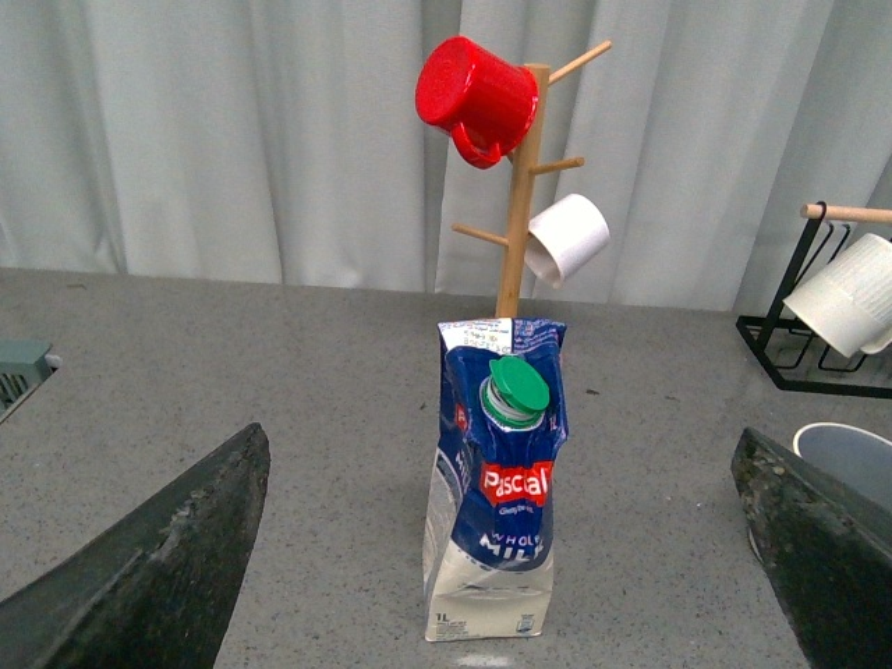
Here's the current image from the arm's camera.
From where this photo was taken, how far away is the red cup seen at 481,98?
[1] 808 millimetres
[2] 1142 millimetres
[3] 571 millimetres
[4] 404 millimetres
4

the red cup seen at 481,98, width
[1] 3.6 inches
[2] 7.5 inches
1

